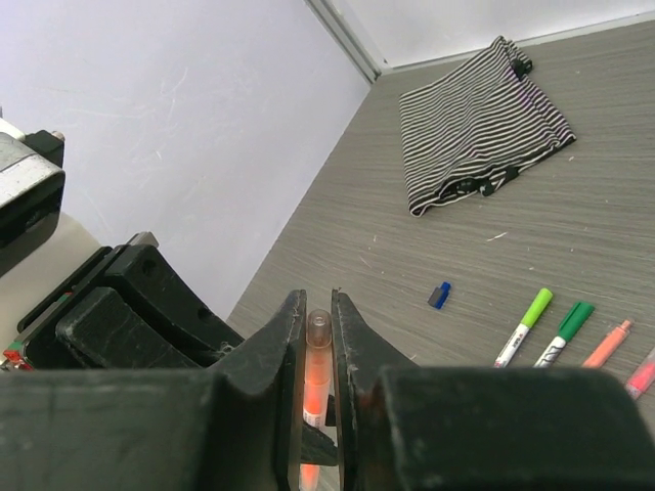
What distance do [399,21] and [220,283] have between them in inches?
23.86

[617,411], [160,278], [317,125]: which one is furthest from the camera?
[317,125]

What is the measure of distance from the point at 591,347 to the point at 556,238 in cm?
12.2

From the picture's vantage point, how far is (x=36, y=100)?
0.573 meters

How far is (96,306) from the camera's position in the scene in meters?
0.145

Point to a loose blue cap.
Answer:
[438,296]

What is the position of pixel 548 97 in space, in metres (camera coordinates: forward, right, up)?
(0.529, 0.301, 0.203)

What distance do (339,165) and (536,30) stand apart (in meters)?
0.383

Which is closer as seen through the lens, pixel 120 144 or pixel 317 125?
pixel 120 144

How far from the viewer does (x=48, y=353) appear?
13.8cm

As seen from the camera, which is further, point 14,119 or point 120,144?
point 120,144

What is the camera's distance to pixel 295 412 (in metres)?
0.084

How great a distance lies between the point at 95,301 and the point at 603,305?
406mm

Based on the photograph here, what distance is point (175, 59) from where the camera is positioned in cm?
67.0

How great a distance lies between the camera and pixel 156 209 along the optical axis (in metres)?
0.701

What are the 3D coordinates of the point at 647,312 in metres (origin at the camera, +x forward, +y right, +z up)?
(0.341, 0.279, -0.053)

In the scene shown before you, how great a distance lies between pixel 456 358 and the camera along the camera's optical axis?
1.411ft

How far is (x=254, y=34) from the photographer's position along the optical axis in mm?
740
